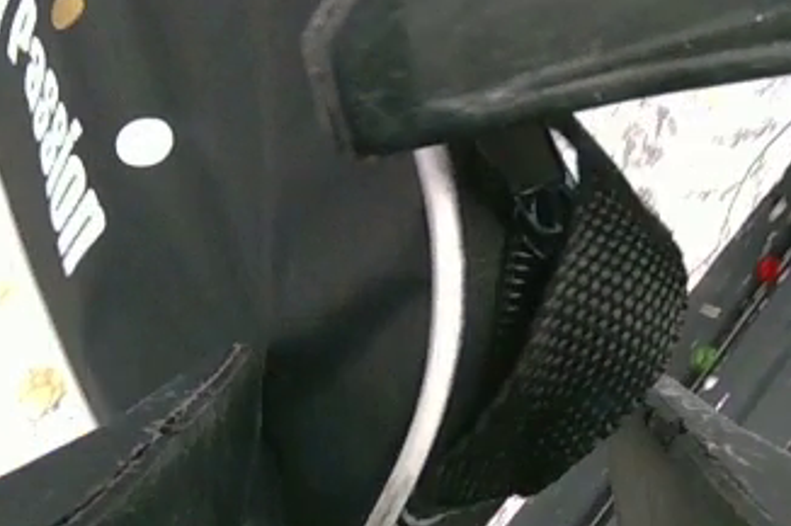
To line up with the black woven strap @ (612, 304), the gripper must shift right.
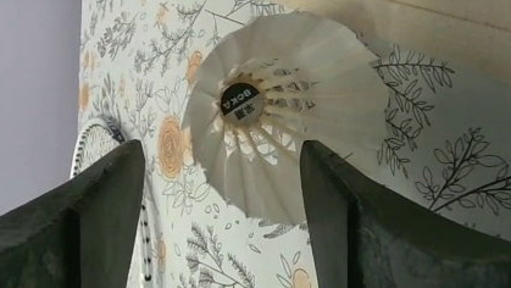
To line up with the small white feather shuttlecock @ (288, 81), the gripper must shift right.
